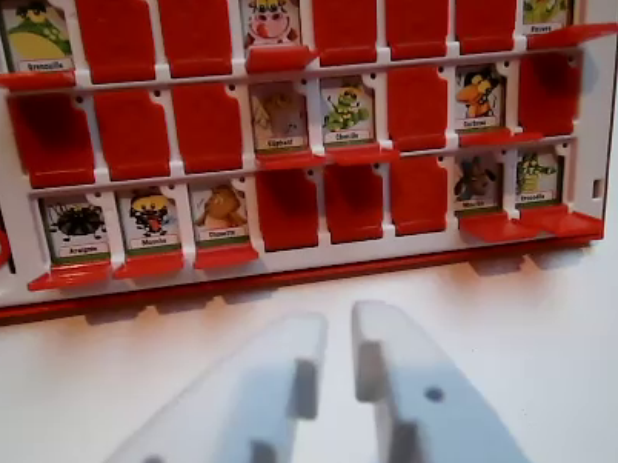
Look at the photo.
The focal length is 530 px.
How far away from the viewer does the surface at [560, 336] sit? Seen from the camera, the surface at [560, 336] lies at a depth of 25.4 cm.
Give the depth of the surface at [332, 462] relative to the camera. The depth of the surface at [332, 462] is 21.8 cm.
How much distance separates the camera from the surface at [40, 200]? From where the picture was taken, the surface at [40, 200] is about 22.9 cm away.
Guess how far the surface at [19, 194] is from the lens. The distance from the camera to the surface at [19, 194] is 22.1 cm.
